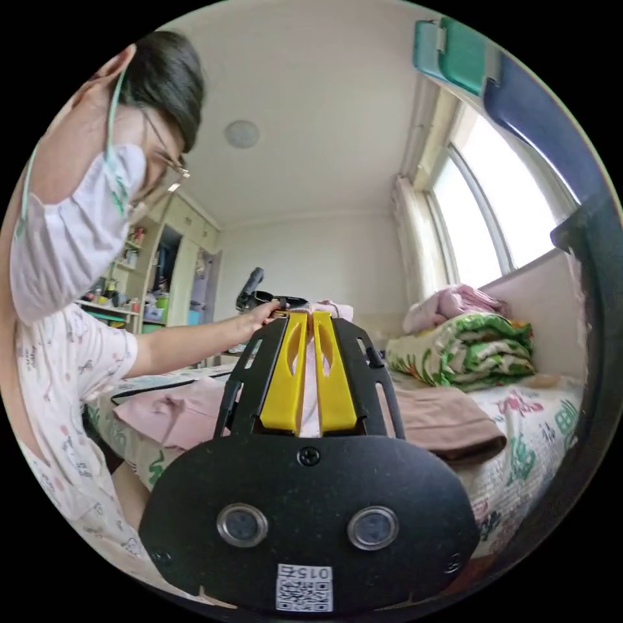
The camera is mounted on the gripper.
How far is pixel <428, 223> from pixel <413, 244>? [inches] 23.0 in
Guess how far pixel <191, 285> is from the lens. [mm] 3233 mm
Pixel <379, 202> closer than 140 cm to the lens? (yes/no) No
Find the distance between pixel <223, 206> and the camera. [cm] 326.2 cm
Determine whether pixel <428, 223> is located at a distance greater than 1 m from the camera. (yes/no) Yes
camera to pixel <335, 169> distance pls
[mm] 2479 mm
